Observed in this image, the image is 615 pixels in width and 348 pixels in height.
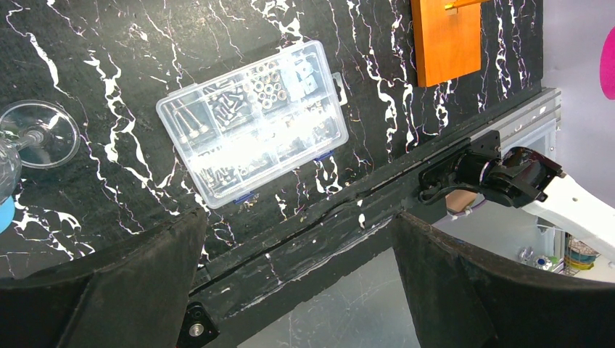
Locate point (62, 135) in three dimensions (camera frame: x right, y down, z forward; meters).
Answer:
(-0.250, -0.044, 0.323)

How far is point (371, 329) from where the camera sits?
61.0 cm

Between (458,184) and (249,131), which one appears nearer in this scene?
(249,131)

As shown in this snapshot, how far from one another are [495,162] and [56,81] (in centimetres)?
60.0

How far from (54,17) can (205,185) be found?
215 mm

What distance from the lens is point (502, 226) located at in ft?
2.307

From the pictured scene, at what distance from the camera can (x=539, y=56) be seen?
1.979ft

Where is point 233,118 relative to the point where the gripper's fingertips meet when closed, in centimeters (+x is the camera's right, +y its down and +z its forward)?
(-7.5, -8.4, 20.7)

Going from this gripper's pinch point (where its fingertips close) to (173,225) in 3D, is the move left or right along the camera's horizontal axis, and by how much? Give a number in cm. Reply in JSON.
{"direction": "left", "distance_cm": 4.5}

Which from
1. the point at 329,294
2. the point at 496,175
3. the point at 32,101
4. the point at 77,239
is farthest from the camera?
the point at 329,294

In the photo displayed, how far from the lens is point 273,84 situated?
366 mm

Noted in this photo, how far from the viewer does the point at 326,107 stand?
1.306 ft

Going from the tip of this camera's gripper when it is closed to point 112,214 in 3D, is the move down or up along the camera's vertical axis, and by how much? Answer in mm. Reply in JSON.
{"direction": "down", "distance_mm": 26}

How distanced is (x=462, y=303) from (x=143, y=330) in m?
0.091

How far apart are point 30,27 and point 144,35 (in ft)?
0.318

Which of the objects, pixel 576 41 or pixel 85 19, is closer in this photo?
pixel 85 19

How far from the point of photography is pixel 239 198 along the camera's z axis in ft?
1.242

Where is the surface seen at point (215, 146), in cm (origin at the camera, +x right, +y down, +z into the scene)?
(-9.7, -3.5, 35.4)

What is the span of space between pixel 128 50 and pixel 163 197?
0.554 ft

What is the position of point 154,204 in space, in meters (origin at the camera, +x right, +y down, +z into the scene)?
(-0.179, 0.034, 0.381)

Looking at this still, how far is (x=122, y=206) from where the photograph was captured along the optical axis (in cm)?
36.6

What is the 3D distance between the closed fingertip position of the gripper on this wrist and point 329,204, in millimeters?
346

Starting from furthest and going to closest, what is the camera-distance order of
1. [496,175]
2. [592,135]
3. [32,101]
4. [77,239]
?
1. [592,135]
2. [496,175]
3. [77,239]
4. [32,101]

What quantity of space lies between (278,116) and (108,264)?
0.315 metres

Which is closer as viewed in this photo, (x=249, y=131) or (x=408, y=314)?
(x=249, y=131)

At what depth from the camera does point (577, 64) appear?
59.3cm

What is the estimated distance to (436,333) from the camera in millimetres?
100
